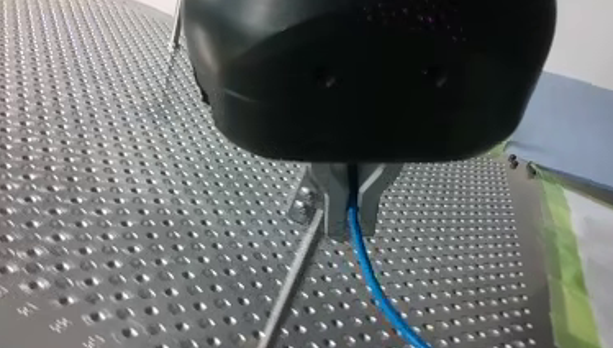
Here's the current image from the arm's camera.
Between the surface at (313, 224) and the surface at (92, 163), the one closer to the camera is the surface at (313, 224).
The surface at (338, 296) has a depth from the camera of 34.7 cm.
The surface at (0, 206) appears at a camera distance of 32.1 cm.
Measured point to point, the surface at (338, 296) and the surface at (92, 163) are 22.0 cm apart.
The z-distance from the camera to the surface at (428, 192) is 56.3 cm.
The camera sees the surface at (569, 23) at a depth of 126.8 cm.
